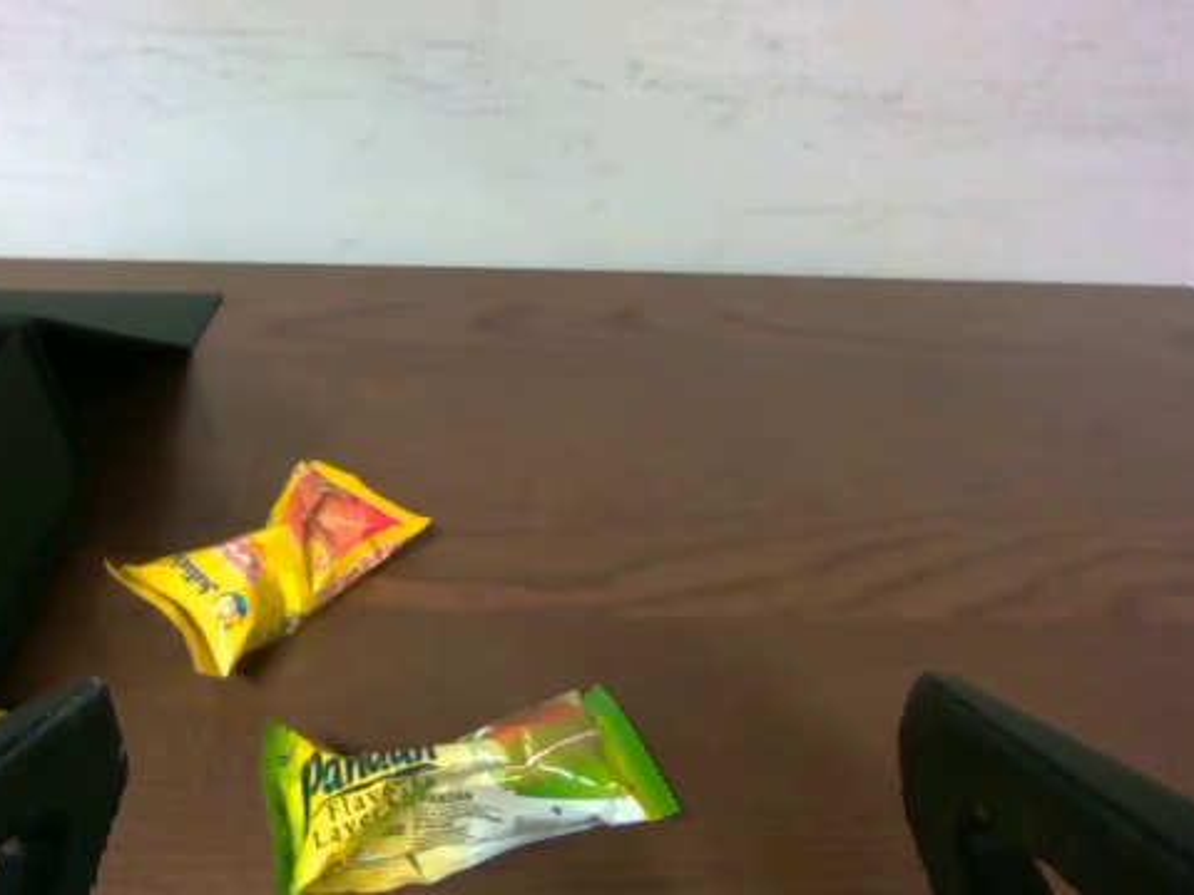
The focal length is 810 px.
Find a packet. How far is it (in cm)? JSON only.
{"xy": [386, 819], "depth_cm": 22.8}
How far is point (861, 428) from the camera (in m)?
0.442
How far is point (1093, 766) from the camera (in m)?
0.070
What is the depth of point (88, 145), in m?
0.574
